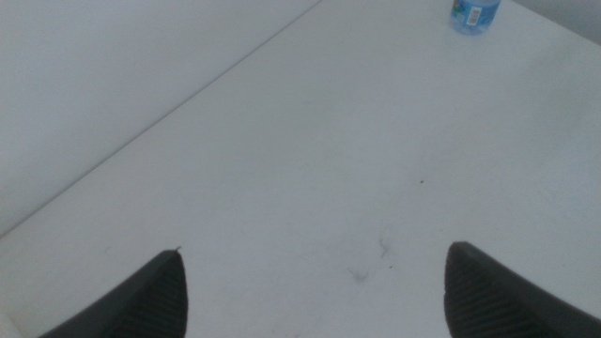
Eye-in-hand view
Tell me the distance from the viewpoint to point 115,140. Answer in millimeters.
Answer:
About 613 millimeters
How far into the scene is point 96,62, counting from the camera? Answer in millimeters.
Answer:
About 508 millimeters
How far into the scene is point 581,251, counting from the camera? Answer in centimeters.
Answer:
About 49.5 centimeters
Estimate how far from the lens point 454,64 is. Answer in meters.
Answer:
About 0.648 meters
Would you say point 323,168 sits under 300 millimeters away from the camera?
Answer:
No
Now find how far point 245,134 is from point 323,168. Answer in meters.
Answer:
About 0.134 meters
